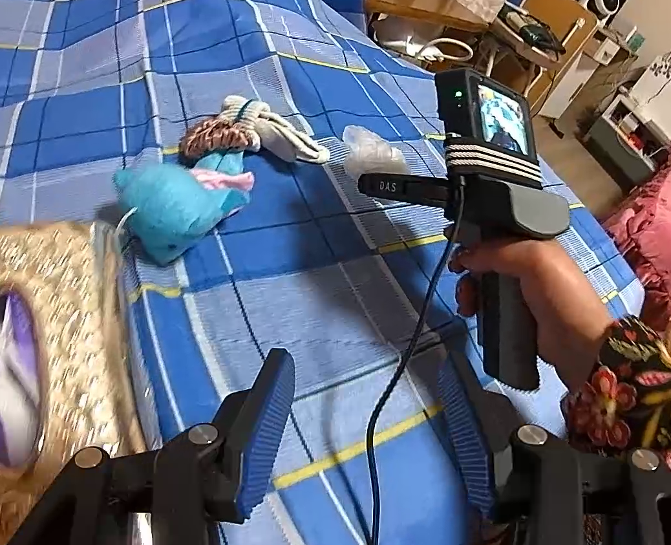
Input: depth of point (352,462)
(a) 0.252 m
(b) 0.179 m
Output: a
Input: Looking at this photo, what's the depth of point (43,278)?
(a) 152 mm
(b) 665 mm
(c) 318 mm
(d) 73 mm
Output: a
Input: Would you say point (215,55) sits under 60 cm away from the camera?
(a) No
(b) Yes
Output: b
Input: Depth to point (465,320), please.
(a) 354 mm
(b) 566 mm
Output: a
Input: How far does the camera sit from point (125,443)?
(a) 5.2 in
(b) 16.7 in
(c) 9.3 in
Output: a
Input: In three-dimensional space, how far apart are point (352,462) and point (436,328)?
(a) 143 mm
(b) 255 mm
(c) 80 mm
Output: a
